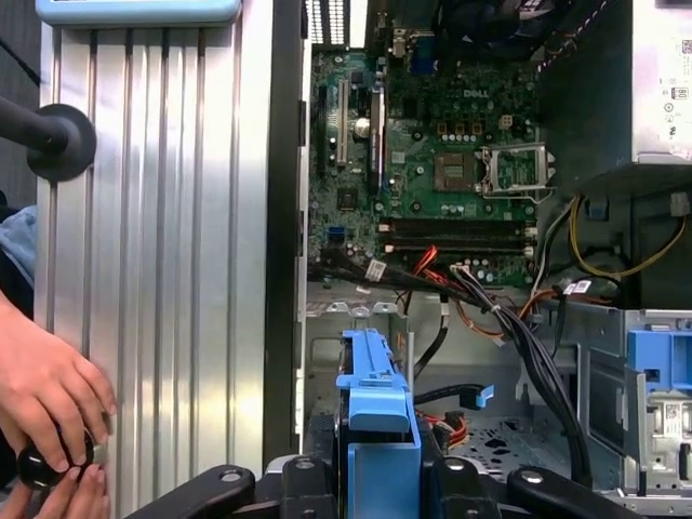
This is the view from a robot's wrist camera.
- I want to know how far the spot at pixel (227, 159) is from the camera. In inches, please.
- Roughly 18.2 inches
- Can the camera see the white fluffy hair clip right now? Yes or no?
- No
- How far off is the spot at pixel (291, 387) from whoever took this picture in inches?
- Roughly 11.4 inches
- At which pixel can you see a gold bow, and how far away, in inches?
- Not in this picture
